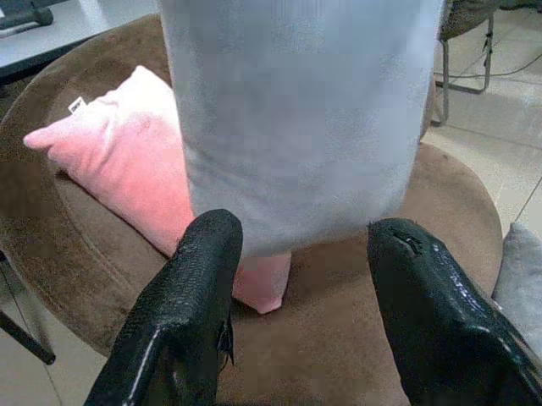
In camera coordinates, the point at (389, 159) has a depth of 0.339 meters.
In camera coordinates, the point at (289, 350) has a depth of 0.492 meters.
In camera coordinates, the point at (239, 314) has a depth of 0.546 meters.
In camera coordinates, the point at (118, 254) has a depth of 0.446 meters.
In camera coordinates, the point at (296, 67) has a depth of 0.264 meters.
In camera coordinates, the point at (207, 299) has a depth of 0.065 meters.
Relative to the camera, the point at (279, 128) sits at a depth of 0.294 meters.
The segment joining the point at (296, 67) and the point at (289, 350) has a length of 0.387 meters.
